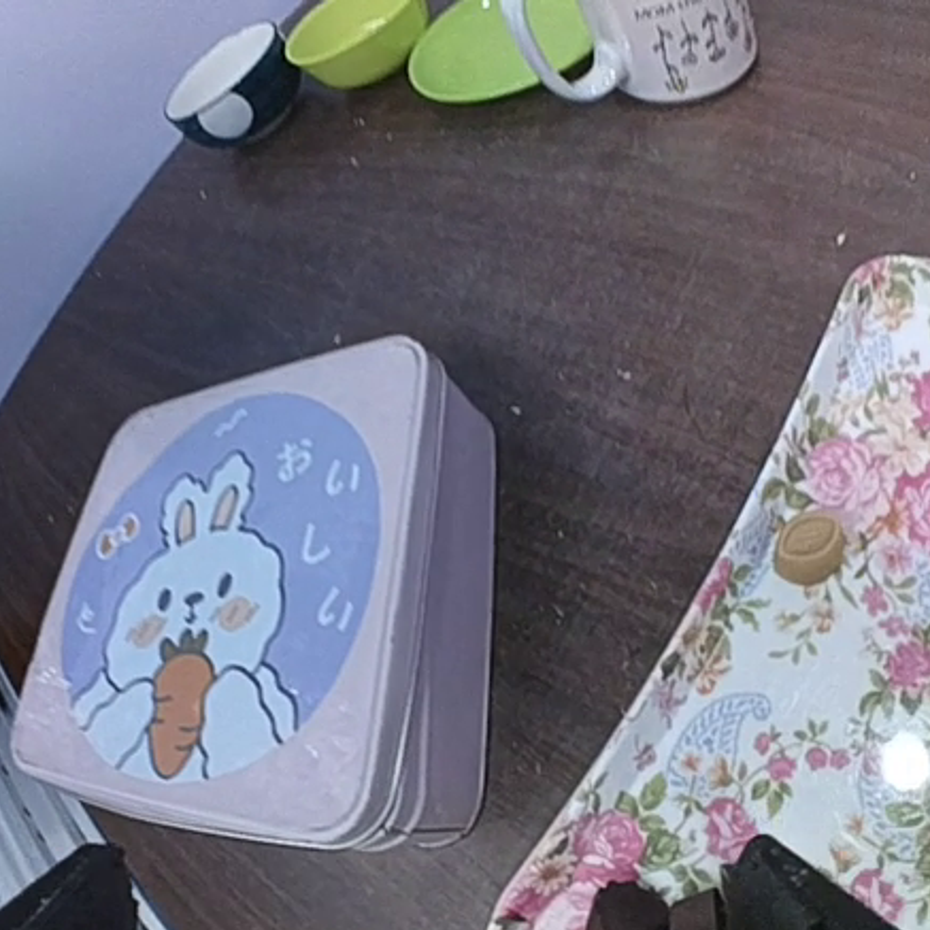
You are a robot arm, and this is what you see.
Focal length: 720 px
Q1. Calling sorted(objects, key=lambda o: o.y) on pixel coordinates with y pointing down, which is first, the mug or the lid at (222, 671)?
A) the lid
B) the mug
A1. B)

Q2. Turned upside down, would this picture show the mug on the gripper's right?
A) yes
B) no
A2. B)

Q3. Suppose the lid and a cup placed at the exact middle of the image trade positions. Which way does the lid travel, right or left?
A) right
B) left
A3. A)

Q4. Does nudging the mug on its left side, as the camera sees it, move it farther or closer, relative to the lid?
A) farther
B) closer
A4. A)

